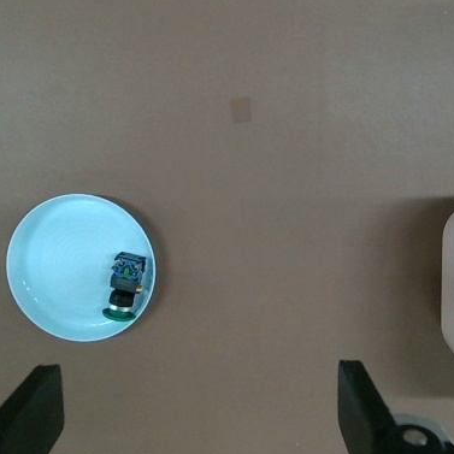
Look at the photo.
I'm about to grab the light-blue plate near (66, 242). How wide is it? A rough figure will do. It's about 18 centimetres across.
